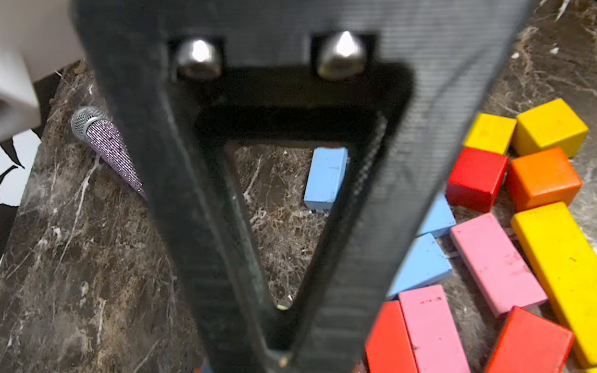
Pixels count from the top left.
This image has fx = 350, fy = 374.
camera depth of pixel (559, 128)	0.26 m
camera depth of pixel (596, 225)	0.25 m
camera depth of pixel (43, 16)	0.08 m
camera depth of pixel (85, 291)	0.36 m
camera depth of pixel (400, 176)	0.05 m
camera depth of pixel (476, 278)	0.25 m
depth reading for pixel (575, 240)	0.24 m
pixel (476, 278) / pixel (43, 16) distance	0.26 m
